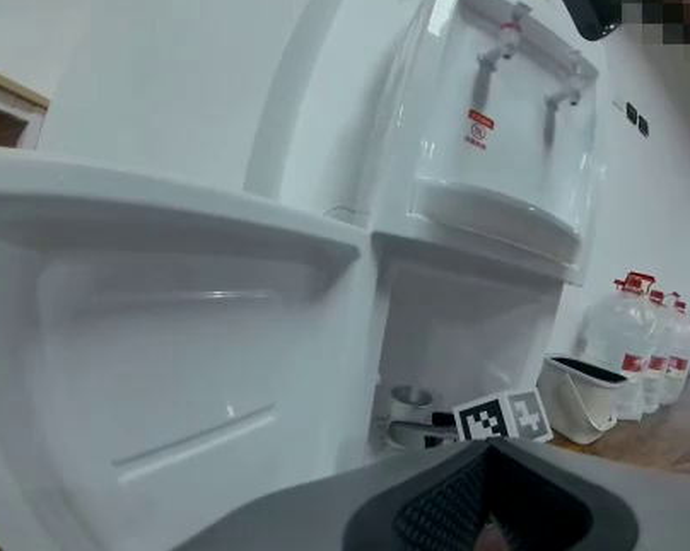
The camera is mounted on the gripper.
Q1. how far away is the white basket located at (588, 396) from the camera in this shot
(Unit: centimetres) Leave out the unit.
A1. 41

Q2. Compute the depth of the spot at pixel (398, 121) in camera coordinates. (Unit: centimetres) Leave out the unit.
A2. 23

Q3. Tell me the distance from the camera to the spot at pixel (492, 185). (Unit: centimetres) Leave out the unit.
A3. 27

